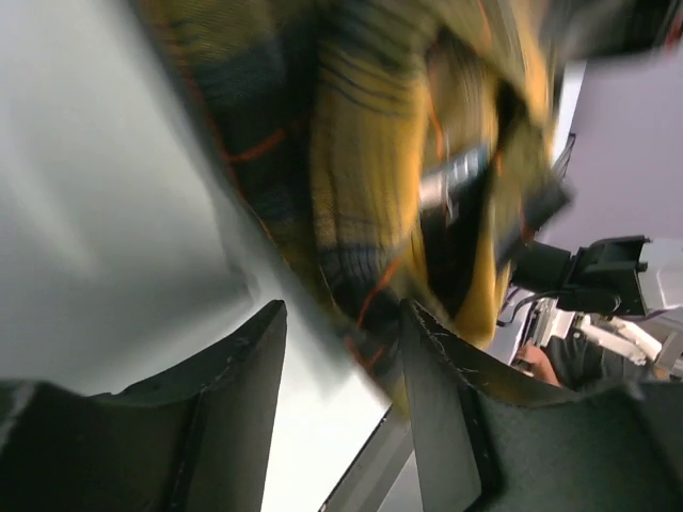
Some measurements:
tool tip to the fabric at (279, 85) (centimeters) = 7.6
